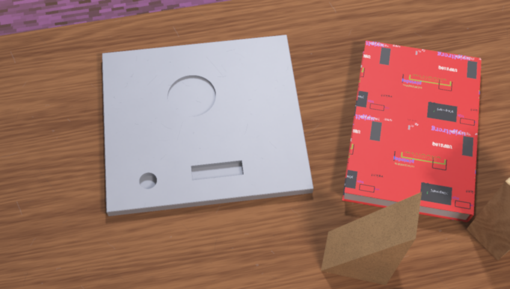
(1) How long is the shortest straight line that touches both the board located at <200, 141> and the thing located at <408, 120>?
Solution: 1.2 inches.
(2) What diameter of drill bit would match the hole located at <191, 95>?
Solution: 2.1 inches.
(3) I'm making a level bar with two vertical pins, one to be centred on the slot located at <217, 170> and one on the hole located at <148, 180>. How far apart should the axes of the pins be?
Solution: 2.8 inches.
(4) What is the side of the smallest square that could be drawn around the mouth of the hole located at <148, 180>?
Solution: 0.7 inches.
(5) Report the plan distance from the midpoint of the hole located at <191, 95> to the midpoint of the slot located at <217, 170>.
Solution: 3.7 inches.
